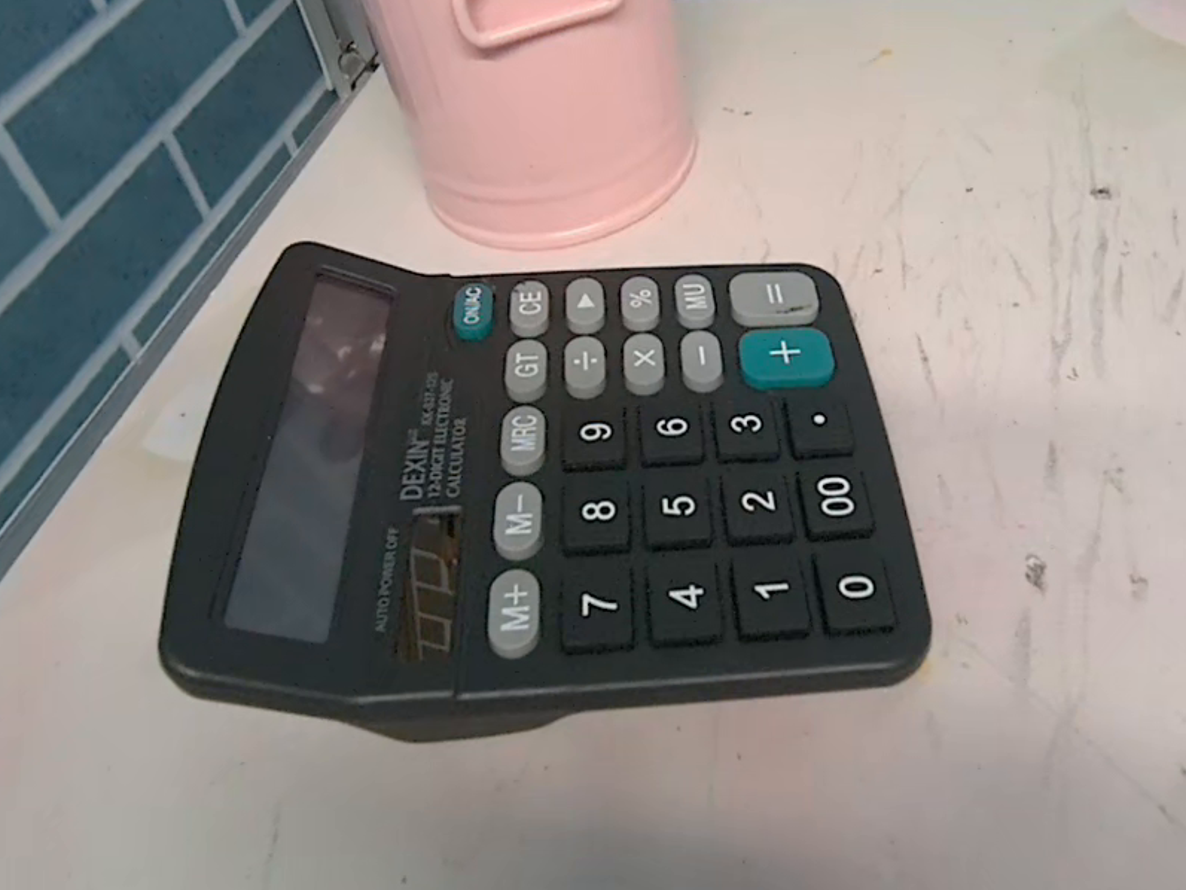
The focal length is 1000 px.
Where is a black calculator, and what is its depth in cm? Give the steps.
Position in the image: (543, 491)
Opposite edges: (190, 483), (905, 515)
Size in the image = √((905 − 190)² + (515 − 483)²) = 716 px
Real size ≈ 14.9 cm
Depth = focal length × real size ÷ size in the image = 1000 × 14.9 ÷ 716 = 20.8 cm
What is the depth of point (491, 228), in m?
0.307
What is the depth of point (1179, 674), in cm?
19.7
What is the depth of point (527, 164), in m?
0.291
